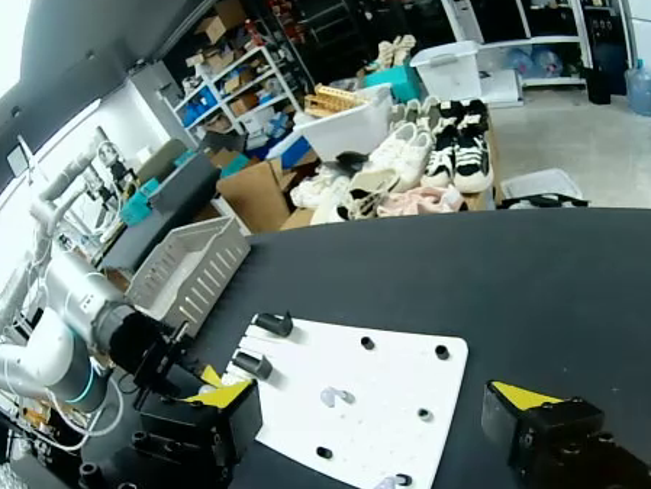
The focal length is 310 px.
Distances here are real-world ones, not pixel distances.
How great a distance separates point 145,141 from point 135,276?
4531mm

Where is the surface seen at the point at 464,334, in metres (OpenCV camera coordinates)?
(0.132, 0.086, 0.262)

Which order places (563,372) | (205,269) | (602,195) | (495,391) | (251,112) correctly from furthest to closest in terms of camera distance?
(251,112) > (602,195) > (205,269) > (563,372) > (495,391)

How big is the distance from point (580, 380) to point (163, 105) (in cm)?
568.0

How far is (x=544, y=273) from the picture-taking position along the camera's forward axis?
10.12 inches

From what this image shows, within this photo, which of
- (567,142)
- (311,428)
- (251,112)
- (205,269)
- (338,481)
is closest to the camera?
(338,481)

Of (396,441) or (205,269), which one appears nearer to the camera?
(396,441)

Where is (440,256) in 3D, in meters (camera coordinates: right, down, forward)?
(0.138, 0.013, 0.351)

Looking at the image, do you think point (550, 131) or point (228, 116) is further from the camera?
point (228, 116)

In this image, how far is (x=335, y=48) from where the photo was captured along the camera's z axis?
3.300m

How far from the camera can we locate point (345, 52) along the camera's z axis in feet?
10.824

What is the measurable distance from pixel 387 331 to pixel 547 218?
242 mm

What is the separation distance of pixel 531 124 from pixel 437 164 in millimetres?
1716

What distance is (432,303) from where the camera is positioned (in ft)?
1.009

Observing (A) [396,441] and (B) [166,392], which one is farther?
(B) [166,392]

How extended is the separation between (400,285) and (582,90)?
3.133 meters

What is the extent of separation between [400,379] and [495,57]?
10.195ft

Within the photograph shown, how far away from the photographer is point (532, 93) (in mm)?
2168

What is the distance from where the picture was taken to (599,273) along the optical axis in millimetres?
217

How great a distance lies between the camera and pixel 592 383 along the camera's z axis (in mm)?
158

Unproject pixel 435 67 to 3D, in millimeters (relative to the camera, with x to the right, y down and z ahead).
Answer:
(441, -785, 1108)

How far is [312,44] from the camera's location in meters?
3.275

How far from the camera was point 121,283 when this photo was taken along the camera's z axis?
2.333 m
